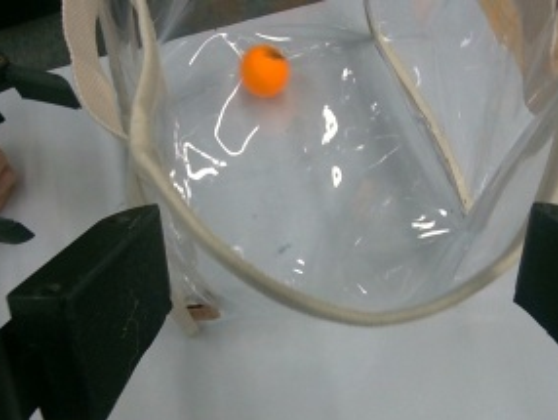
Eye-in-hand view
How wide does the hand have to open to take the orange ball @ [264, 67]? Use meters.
0.042 m
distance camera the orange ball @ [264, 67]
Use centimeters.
36.0 cm
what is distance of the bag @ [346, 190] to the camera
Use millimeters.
346 mm
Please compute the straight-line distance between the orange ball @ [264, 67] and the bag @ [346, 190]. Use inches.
5.0 in
